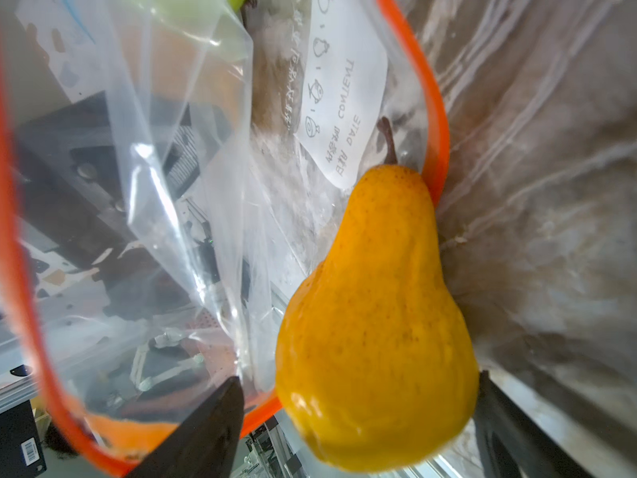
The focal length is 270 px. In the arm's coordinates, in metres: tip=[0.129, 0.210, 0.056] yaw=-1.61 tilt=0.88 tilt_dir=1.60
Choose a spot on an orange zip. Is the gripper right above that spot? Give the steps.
Orange zip: pixel (434, 104)
Where the gripper would land: (359, 390)
Gap right in the picture: about -0.014 m (measured parallel to the ground, though from here the point appears right of the landing spot)
Gap up in the picture: about 0.084 m
Picture right, in the arm's axes = (cos(yaw), sin(yaw)) = (cos(-1.61), sin(-1.61)) = (-0.039, -0.999)
Picture up, in the arm's axes = (-sin(yaw), cos(yaw)) = (0.999, -0.039)
Move = gap right * picture right + gap up * picture up = -0.014 * (-0.039, -0.999) + 0.084 * (0.999, -0.039) = (0.084, 0.011) m
Target = tip + move = (0.129, 0.210) + (0.084, 0.011) = (0.213, 0.221) m
Distance to move = sqrt(0.084^2 + 0.011^2) = 0.085 m
Lined up (within 0.02 m)? 0.085 >= 0.02, so no
